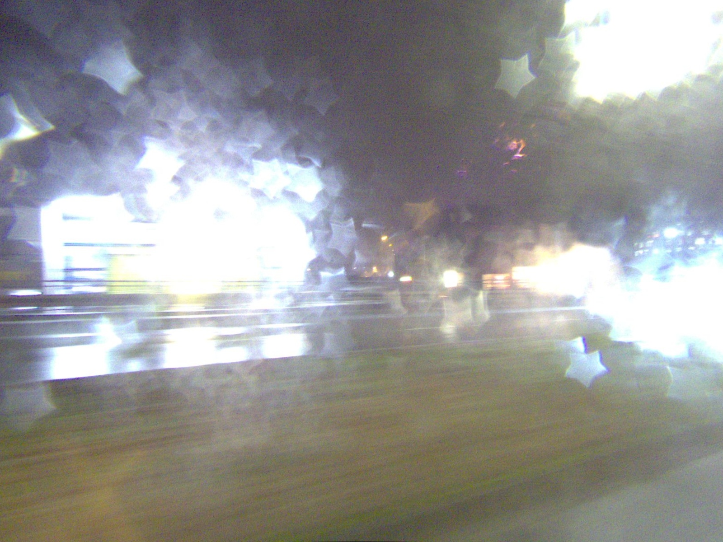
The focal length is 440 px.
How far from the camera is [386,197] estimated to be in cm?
1685

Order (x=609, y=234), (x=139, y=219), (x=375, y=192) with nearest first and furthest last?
(x=609, y=234) → (x=375, y=192) → (x=139, y=219)

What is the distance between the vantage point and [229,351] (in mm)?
8344

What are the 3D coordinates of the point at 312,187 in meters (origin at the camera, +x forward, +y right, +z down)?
(17.18, -1.88, -3.08)

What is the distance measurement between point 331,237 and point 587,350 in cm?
1067

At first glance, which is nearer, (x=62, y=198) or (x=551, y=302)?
(x=551, y=302)

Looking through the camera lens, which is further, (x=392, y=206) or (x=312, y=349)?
(x=392, y=206)

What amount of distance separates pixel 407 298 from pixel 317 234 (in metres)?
8.82

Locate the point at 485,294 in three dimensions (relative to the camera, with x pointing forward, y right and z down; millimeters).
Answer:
(19417, 5426, 987)

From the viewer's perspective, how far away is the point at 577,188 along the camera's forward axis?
8507mm

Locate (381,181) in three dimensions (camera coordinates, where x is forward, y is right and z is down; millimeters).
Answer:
(17649, 811, -3401)

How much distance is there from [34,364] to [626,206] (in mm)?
13966

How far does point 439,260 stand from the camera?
119 feet

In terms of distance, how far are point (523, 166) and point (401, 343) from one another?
12.0 ft

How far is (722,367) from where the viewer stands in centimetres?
631

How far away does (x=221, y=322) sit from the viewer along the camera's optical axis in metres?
13.3

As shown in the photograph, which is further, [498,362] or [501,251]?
[501,251]

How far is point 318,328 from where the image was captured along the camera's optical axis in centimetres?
1223

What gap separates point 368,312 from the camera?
1605 centimetres

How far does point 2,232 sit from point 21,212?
1258mm

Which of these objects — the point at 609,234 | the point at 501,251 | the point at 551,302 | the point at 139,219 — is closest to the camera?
the point at 609,234

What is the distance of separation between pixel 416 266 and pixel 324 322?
24190 mm

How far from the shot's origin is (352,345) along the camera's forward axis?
26.3 feet
